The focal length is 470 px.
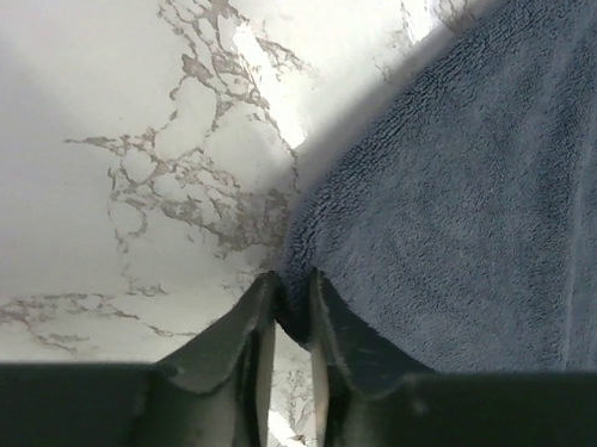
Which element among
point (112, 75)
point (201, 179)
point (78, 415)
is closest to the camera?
point (78, 415)

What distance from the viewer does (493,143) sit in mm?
177

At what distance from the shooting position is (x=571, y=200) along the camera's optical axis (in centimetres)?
20.7

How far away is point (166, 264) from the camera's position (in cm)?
14.6

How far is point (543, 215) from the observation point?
20.4 cm

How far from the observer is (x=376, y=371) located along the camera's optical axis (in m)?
0.07

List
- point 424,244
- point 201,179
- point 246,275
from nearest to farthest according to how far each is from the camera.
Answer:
point 201,179 < point 246,275 < point 424,244

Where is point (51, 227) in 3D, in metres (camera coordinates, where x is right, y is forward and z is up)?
(-0.068, 0.127, -0.001)

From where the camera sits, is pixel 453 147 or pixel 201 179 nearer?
pixel 201 179

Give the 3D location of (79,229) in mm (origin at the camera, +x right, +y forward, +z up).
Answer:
(-62, 130, -2)

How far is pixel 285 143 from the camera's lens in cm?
14.8

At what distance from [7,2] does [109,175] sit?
0.05 meters

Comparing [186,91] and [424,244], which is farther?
[424,244]

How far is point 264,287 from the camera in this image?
0.403 feet

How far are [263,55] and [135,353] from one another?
10.4 cm

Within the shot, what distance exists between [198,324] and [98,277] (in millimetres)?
39

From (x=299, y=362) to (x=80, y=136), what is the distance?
4.70 inches

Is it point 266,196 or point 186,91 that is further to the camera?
point 266,196

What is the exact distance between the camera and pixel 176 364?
7.6 cm

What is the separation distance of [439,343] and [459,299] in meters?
0.02

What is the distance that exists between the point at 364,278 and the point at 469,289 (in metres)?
0.06

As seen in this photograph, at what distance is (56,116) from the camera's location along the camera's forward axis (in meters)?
0.12

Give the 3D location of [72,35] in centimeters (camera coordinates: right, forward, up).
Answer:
(-5.5, 11.2, 4.6)
